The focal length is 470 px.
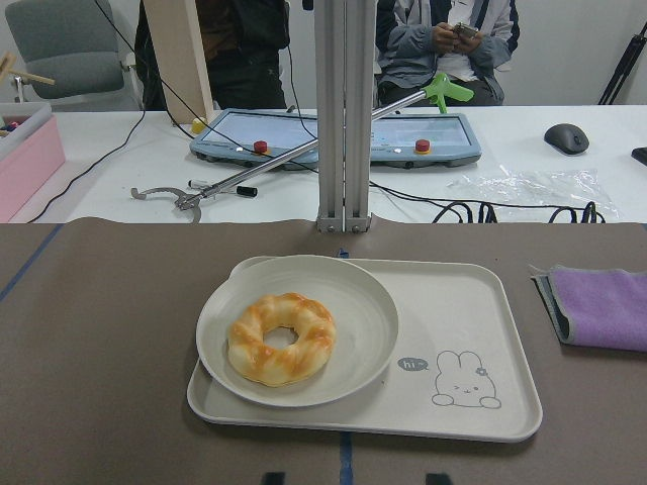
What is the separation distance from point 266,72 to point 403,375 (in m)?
1.211

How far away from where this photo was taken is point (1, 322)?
1.668 feet

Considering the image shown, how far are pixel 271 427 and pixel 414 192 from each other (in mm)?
606

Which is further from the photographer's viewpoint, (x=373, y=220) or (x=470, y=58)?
(x=470, y=58)

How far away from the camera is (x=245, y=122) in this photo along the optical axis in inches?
44.27

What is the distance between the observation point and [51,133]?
3.253 feet

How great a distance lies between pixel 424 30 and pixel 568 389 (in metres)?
1.719

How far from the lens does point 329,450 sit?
0.384 metres

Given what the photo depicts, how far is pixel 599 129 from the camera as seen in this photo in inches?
43.91

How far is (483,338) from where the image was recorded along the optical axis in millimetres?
474

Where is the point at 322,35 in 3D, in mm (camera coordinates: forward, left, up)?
(478, 1, 213)

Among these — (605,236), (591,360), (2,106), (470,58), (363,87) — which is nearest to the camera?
(591,360)

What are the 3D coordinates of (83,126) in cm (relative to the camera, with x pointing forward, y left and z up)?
(121.0, 62.0, 30.5)

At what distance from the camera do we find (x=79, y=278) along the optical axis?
56.6 centimetres

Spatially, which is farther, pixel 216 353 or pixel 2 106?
pixel 2 106

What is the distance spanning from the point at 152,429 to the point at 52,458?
0.080 m

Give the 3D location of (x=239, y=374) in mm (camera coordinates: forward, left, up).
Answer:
(428, 77, -118)

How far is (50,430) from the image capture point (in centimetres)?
40.3

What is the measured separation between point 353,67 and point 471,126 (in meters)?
0.738

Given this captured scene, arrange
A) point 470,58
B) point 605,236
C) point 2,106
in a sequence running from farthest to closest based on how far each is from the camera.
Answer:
point 470,58, point 2,106, point 605,236

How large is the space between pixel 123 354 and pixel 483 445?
13.61 inches

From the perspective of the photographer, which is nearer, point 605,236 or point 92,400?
point 92,400

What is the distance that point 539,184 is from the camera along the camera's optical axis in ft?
3.006
